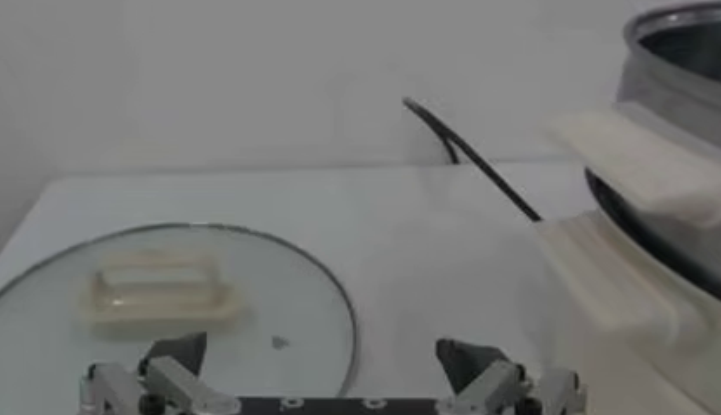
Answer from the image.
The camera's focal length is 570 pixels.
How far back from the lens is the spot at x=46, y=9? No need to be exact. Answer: 52cm
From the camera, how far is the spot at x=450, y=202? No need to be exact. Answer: 60cm
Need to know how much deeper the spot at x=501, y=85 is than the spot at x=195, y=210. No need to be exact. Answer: 8cm
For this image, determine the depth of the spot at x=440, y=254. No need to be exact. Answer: 52cm
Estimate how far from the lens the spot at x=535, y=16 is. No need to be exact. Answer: 60cm
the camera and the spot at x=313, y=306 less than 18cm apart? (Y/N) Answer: N
